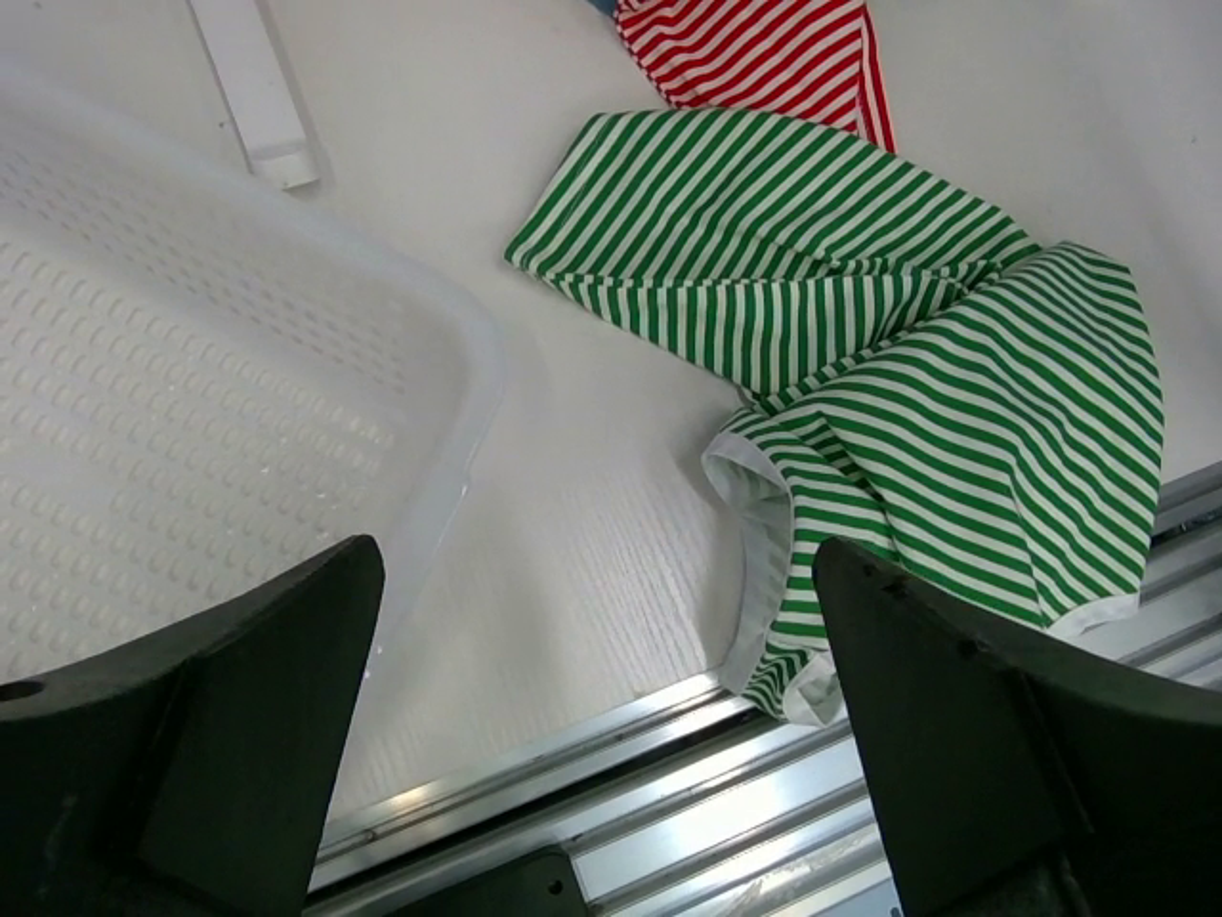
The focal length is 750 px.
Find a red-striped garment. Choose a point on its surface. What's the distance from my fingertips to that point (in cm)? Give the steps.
Where the fingertips would meet: at (604, 562), depth ≈ 14.9 cm
Red-striped garment: at (799, 58), depth ≈ 38.9 cm
Ahead = object depth - fingertip depth = 38.9 - 14.9 = 24.0 cm
Right of the fingertips ≈ 10.0 cm
Down from the fingertips ≈ -23.4 cm
Total distance = √(ahead² + right² + down²) = √(24.0² + 10.0² + (-23.4)²) = 35.0 cm
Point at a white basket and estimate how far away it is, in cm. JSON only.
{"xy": [239, 386], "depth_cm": 35.1}
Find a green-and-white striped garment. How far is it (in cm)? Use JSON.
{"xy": [948, 373], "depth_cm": 33.9}
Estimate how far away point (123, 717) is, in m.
0.071
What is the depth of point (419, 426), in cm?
35.9
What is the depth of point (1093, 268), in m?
0.385
